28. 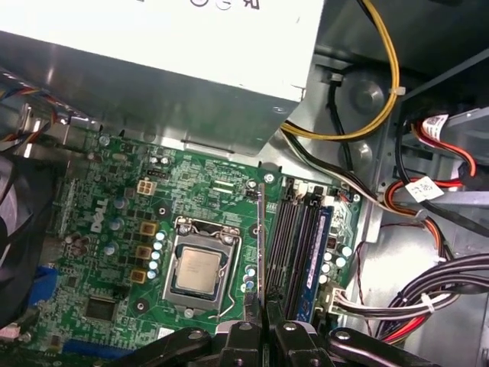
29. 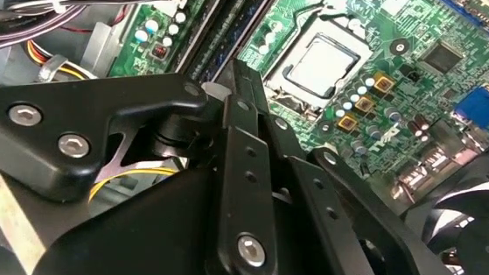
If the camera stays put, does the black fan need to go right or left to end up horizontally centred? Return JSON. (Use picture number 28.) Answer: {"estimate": "right"}
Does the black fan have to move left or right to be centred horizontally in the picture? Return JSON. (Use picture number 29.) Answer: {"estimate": "left"}
